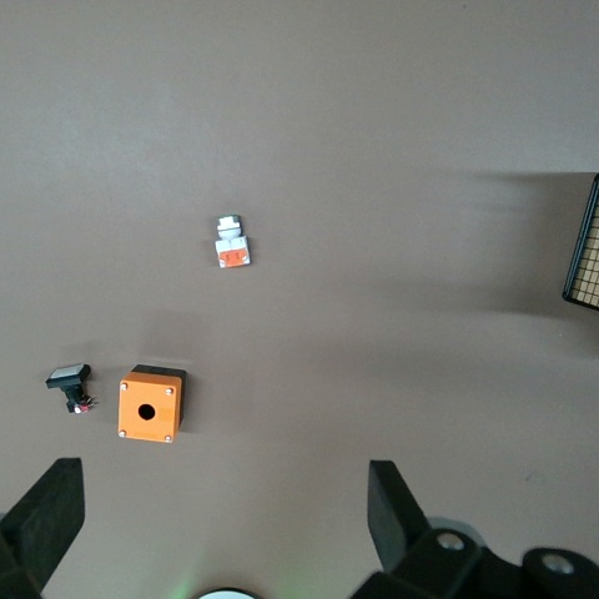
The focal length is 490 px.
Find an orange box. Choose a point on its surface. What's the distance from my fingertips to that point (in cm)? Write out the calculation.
Where the fingertips would meet: at (225, 487), depth ≈ 16.4 cm
Orange box: at (150, 389), depth ≈ 60.2 cm
Forward = object depth - fingertip depth = 60.2 - 16.4 = 43.8 cm
Right of the fingertips ≈ -12.1 cm
Down from the fingertips ≈ 4.4 cm
Total distance = √(forward² + right² + down²) = √(43.8² + (-12.1)² + 4.4²) = 45.7 cm
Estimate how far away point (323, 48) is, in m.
0.569
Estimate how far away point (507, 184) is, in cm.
58.5
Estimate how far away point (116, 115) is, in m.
0.599
